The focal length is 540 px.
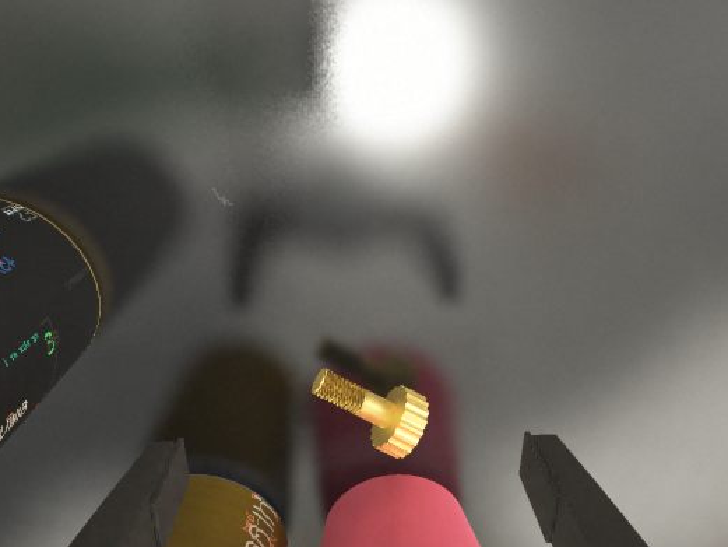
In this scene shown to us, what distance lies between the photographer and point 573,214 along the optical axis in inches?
7.14

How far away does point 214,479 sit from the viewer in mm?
208

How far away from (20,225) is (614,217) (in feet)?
0.619

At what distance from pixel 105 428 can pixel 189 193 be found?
0.099m

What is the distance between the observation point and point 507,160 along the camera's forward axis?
174mm

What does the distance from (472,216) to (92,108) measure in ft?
0.408

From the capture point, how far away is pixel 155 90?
0.527 feet

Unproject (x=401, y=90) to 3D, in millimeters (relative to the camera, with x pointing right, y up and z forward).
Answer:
(12, 56, 164)

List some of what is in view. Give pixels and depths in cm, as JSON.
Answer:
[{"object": "bolt", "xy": [389, 416], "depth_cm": 18.9}]

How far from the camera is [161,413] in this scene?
0.665 ft

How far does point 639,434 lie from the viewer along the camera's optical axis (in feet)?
0.713

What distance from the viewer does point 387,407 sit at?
0.189 metres

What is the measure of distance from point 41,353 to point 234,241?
0.211ft

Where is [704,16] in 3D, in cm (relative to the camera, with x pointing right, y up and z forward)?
(10.3, 7.7, 16.0)

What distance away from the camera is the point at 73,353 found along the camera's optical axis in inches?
6.55
